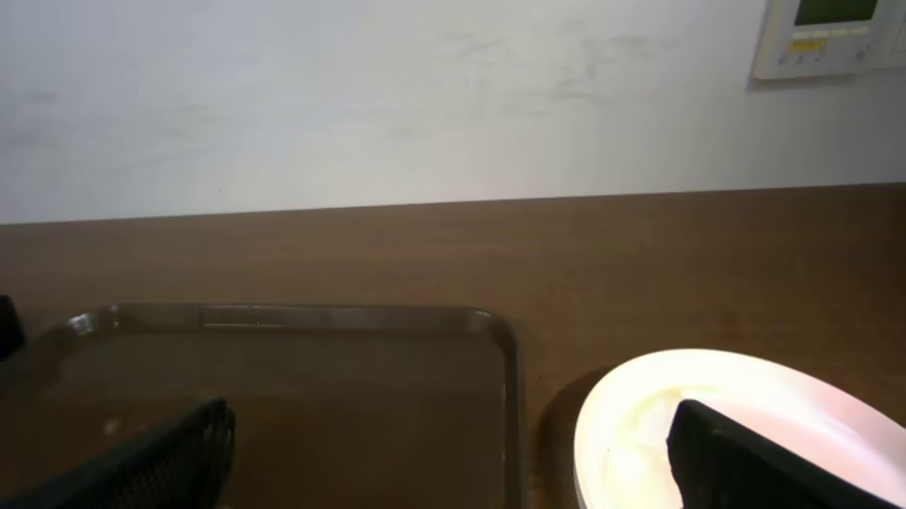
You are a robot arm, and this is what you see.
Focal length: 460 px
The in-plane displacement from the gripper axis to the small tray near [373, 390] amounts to 5.8 cm left and 16.6 cm down.
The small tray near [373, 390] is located 26.5 cm from the end effector's fingertips.
